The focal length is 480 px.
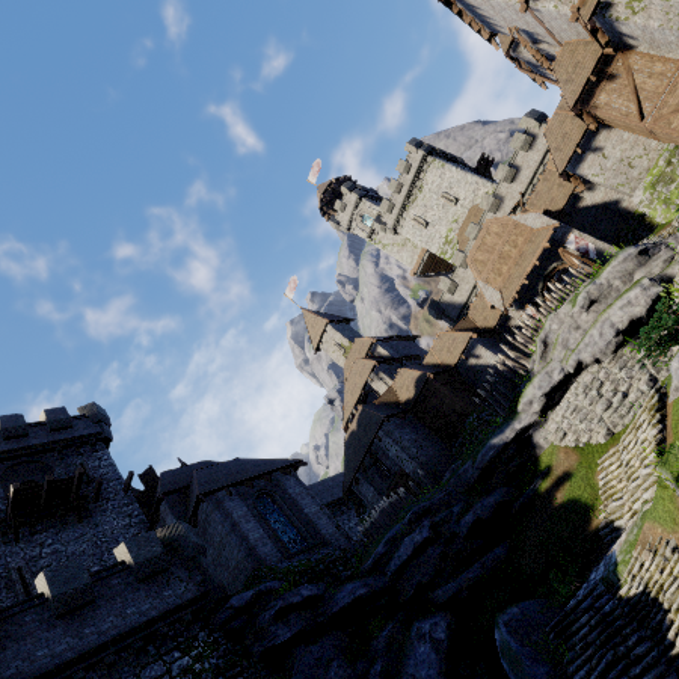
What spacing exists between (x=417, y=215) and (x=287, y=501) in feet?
140

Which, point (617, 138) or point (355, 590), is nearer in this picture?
point (355, 590)

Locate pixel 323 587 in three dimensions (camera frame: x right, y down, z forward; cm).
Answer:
(-69, 1077, 2117)

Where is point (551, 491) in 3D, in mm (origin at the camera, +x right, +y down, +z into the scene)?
(9108, 6496, 20976)

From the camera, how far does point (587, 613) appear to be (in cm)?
1407

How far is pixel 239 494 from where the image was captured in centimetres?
2579

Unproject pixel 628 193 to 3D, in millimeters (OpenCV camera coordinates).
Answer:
(16306, -8243, 27324)

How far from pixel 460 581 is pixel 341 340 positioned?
32139 millimetres

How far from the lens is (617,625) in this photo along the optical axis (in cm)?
1296

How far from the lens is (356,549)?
25.3 m

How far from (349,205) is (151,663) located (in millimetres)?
60830

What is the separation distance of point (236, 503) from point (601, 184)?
91.7 ft

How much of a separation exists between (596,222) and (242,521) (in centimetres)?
2757

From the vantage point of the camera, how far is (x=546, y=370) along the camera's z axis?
2237 centimetres

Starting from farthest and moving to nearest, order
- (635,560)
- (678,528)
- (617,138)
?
(617,138) > (635,560) > (678,528)

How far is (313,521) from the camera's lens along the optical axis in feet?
84.8

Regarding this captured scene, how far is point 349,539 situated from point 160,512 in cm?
1092

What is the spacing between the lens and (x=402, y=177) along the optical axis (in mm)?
59870

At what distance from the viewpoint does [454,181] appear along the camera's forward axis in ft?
183

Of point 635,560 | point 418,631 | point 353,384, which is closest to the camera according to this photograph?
point 635,560

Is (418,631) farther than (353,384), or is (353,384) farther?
(353,384)

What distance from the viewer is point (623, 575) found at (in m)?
13.8

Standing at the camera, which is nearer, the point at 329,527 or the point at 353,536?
the point at 329,527
